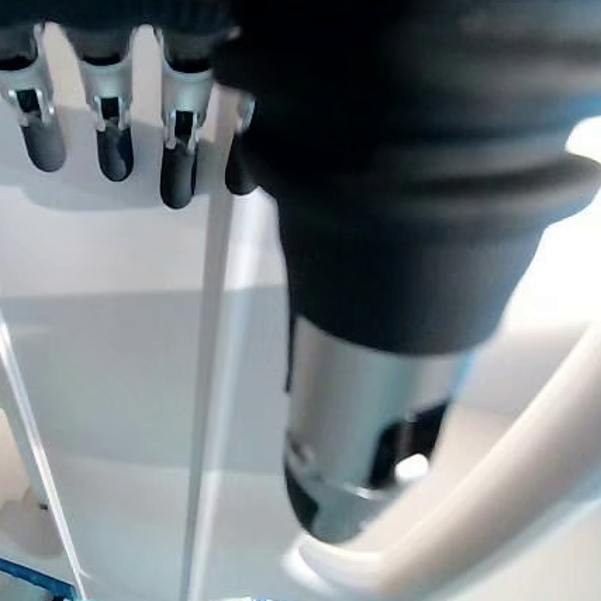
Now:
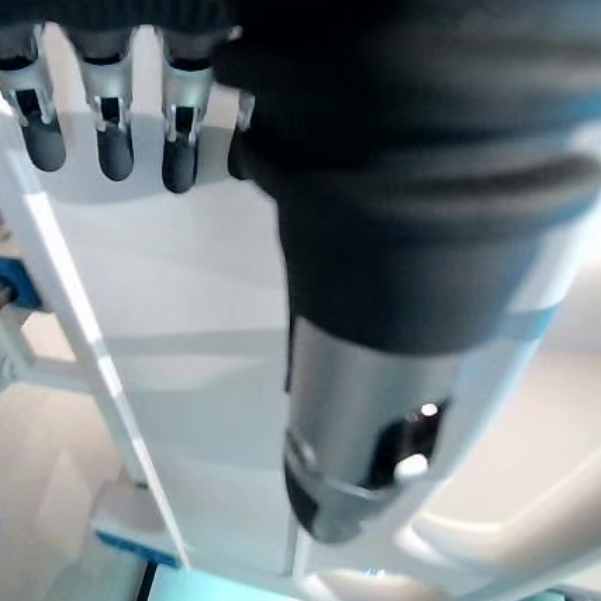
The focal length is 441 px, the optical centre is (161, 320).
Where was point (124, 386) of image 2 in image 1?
[30, 387]
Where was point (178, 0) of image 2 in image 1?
on the gripper
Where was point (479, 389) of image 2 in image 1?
hidden
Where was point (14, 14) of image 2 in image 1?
on the gripper
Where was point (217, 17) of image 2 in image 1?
on the gripper
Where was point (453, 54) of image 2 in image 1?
on the gripper
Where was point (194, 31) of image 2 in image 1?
on the gripper
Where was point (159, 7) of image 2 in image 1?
on the gripper
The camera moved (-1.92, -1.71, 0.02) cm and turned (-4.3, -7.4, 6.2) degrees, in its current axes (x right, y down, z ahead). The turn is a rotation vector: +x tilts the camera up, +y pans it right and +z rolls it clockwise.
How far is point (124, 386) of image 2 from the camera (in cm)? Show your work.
Match in image 1: (30, 387)
Lens distortion: small
Corrected for the turn = (30, 387) rotated by (4.3, 7.4, -6.2) degrees = (97, 362)
Shift in x = 97 − 124 = -27 px
Pixels from centre = 97 − 161 = -64 px
Depth = (focal length × move right − pixels from centre × move ahead) / shift = (441 × (-1.92) − (-64) × 0.02) / (-27) = (-846.72 − (-1.28)) / (-27) = -845.44 / (-27) = 31.3 cm
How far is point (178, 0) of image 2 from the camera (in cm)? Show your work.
Match in image 1: it moves with the camera, so can't triangulate
Depth ≈ 6.2 cm
